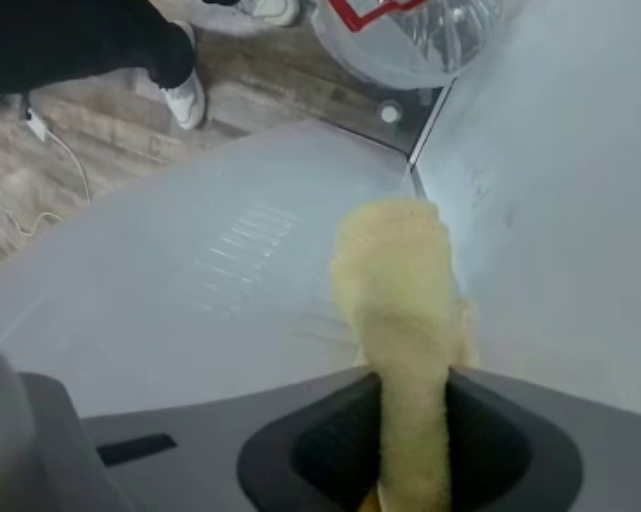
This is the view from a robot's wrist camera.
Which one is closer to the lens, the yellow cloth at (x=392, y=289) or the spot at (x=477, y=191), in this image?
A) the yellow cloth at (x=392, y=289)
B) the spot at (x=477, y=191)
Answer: A
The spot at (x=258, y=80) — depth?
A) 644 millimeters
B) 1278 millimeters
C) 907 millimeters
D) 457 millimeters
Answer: A
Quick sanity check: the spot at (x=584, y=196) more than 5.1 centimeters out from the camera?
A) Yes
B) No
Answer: A
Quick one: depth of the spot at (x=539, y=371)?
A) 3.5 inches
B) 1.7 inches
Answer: A
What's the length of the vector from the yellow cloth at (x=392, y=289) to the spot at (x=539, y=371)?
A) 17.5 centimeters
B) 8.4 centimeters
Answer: B
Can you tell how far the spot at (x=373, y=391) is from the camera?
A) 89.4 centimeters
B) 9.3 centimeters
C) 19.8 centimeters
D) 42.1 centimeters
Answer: B
